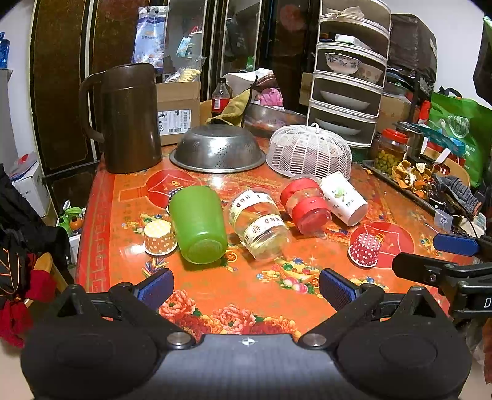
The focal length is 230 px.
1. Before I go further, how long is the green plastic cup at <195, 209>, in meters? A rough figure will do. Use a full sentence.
The object referred to as the green plastic cup at <195, 209> is roughly 0.10 m long.
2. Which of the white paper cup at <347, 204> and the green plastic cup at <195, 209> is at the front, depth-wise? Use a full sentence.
For the white paper cup at <347, 204> versus the green plastic cup at <195, 209>, closer to the camera is the green plastic cup.
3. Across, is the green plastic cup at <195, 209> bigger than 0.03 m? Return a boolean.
True
